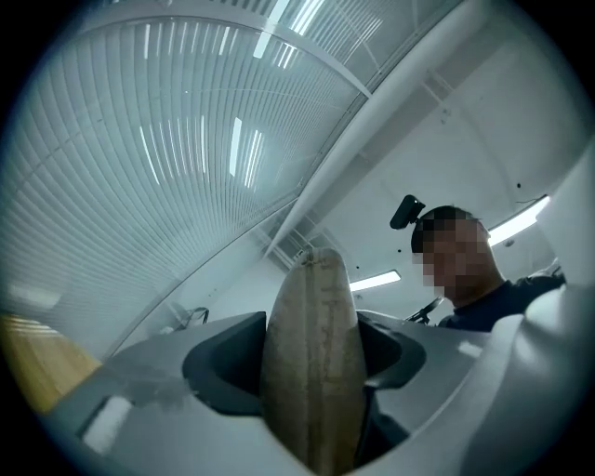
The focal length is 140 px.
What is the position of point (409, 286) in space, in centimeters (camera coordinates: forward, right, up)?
(240.2, 223.5, -97.6)

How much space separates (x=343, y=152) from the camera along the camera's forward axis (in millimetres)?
1219

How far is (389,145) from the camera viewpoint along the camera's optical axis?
4.514 ft

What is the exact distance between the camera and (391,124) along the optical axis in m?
1.207

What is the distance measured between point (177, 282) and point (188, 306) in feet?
2.871

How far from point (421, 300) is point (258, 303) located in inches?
142.05

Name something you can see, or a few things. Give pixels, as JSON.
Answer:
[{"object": "case", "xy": [311, 373]}]

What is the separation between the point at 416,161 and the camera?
1280 millimetres

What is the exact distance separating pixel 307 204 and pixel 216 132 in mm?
1895

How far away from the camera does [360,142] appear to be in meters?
1.382

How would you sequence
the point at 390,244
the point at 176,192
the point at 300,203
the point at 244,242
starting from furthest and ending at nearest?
the point at 390,244 → the point at 300,203 → the point at 244,242 → the point at 176,192

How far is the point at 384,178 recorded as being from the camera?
5.439ft

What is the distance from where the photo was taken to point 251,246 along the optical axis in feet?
5.297

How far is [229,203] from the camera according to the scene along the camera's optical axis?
615 mm

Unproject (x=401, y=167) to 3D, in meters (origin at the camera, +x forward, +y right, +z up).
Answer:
(1.442, 1.263, 0.914)

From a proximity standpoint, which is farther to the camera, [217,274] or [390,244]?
[390,244]

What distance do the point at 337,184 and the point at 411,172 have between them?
1085 mm

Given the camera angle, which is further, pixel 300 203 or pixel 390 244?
pixel 390 244
